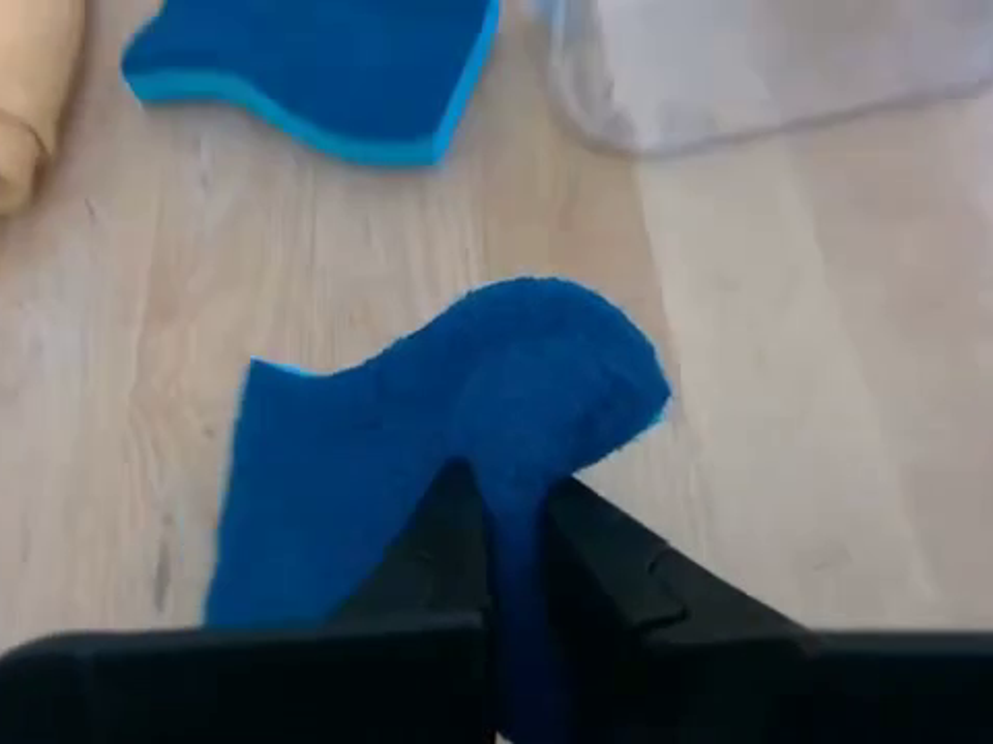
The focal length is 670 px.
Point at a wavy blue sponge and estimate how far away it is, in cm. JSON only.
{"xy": [354, 71], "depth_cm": 21.4}
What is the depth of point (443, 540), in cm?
7.5
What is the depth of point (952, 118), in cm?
20.9
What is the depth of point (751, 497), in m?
0.165
